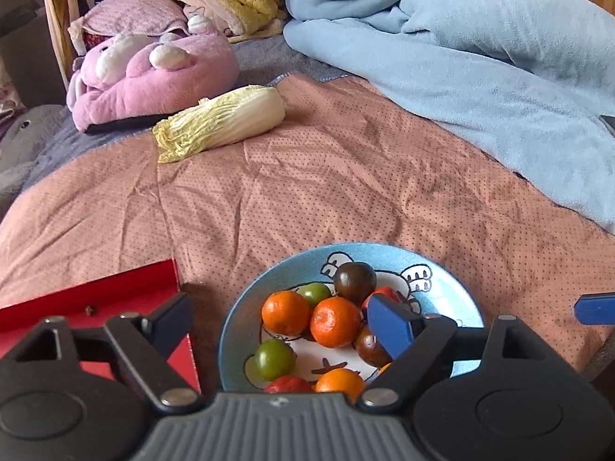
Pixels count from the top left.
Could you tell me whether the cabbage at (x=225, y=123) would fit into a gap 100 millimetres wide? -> yes
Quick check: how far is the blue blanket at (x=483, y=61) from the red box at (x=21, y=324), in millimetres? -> 697 millimetres or so.
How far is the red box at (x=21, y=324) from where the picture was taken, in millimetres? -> Approximately 283 millimetres.
